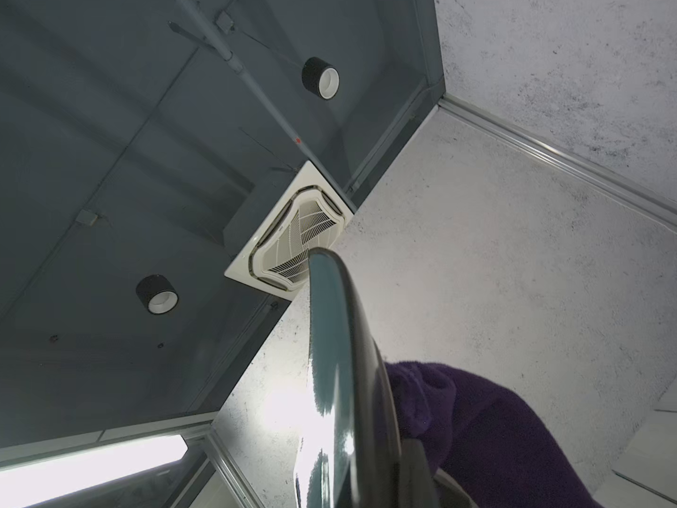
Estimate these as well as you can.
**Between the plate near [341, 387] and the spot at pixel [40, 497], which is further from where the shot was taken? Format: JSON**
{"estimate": "spot at pixel [40, 497]"}

